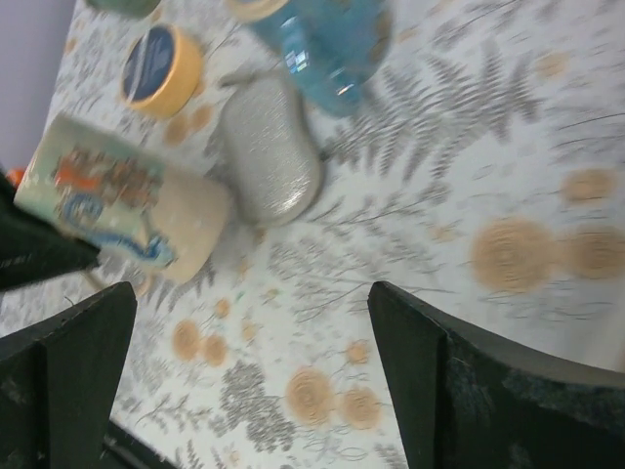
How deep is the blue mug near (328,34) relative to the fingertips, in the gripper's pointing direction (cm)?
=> 21.3 cm in the pointing direction.
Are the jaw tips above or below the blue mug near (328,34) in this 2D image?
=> In the 2D image, the jaw tips are below the blue mug near (328,34).
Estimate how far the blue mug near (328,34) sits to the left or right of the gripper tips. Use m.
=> 0.052 m to the right, more or less.
